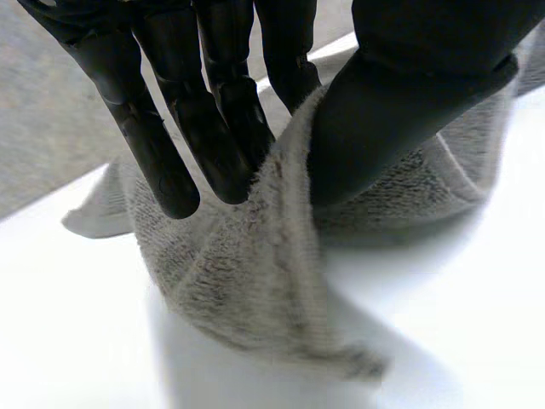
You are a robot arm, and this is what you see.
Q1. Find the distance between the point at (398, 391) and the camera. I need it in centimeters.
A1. approx. 18.0 centimeters

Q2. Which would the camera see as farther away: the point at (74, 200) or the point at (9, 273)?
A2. the point at (74, 200)

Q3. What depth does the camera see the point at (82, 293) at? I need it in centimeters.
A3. approx. 31.3 centimeters

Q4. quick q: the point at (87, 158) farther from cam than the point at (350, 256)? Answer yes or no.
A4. yes

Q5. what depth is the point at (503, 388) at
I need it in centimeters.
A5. approx. 17.3 centimeters

